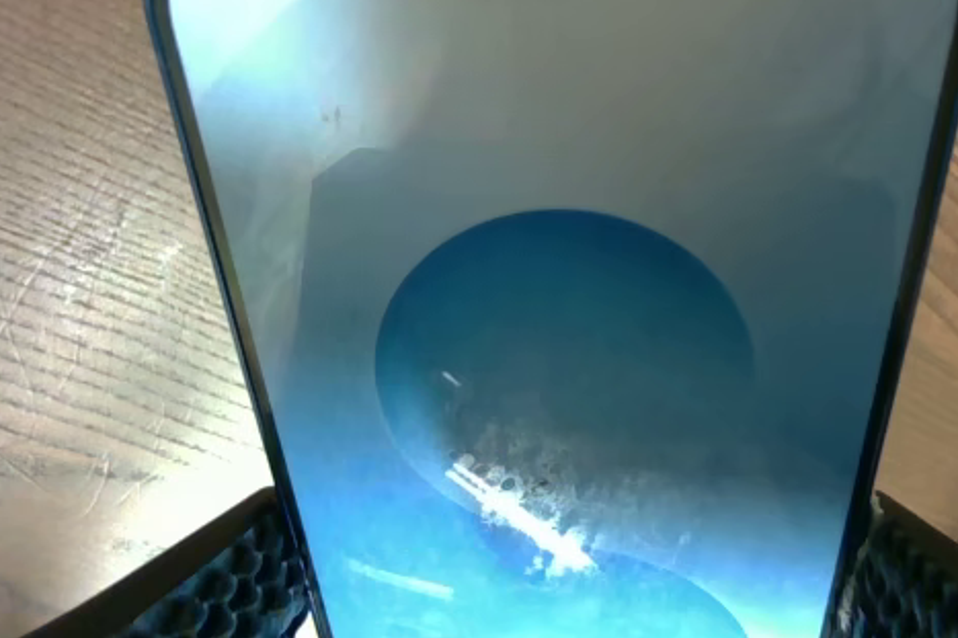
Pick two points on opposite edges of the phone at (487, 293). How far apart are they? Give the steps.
Real size ≈ 7.5 cm
Opposite edges: (224, 293), (915, 293)
Size in the image = 915 - 224 = 691 px
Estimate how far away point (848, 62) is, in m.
0.061
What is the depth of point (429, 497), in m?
0.083
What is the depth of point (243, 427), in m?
0.248
